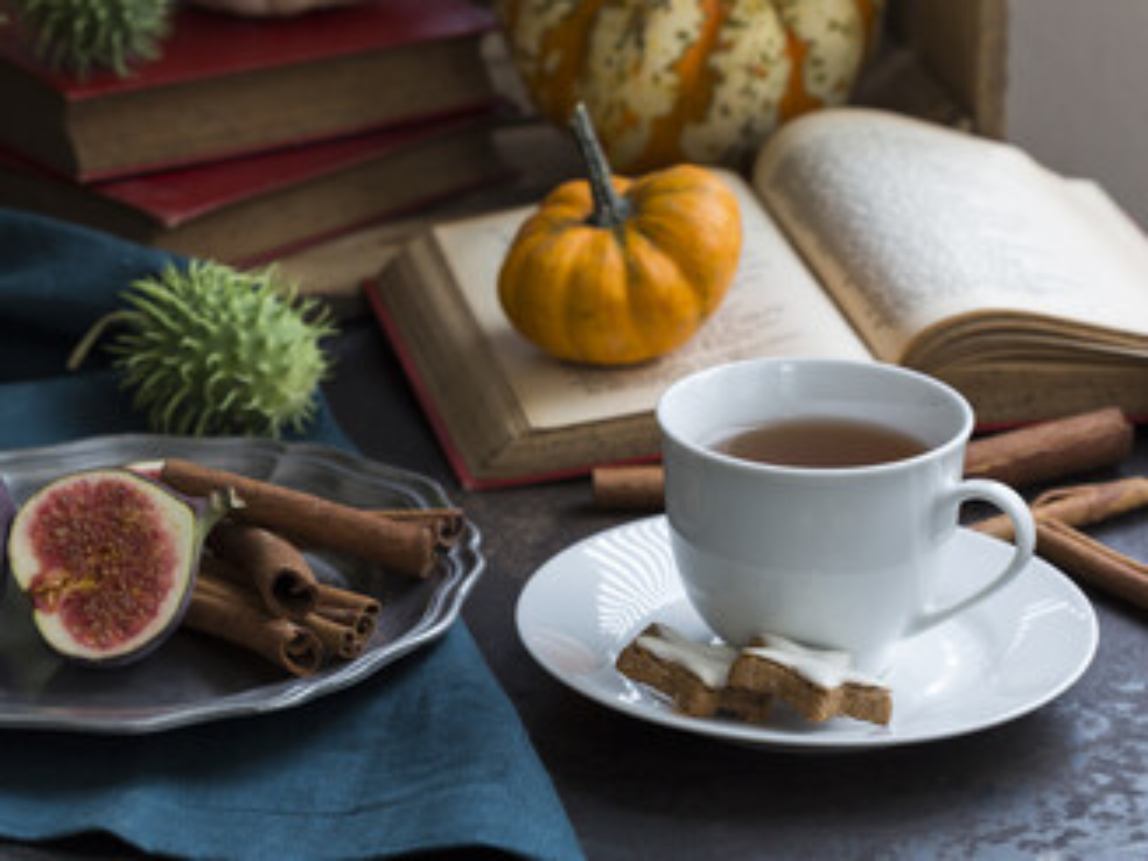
Operator: what depth is the cinnamon stick near [981, 456] at
(A) 99.8cm
(B) 28.9cm
(C) 43.6cm
(D) 66.0cm
Robot: A
Operator: How far away does the spot at pixel [327, 113] sit from the point where this was shot?
(A) 121.0cm
(B) 60.8cm
Robot: A
Operator: Who's farther from the camera here, the spot at pixel [838, 526] or the red hardcover book near [267, 190]?
(A) the red hardcover book near [267, 190]
(B) the spot at pixel [838, 526]
Robot: A
Operator: Which of the spot at pixel [537, 257] and the spot at pixel [68, 684] is the camera farther from?
(A) the spot at pixel [68, 684]
(B) the spot at pixel [537, 257]
Robot: B
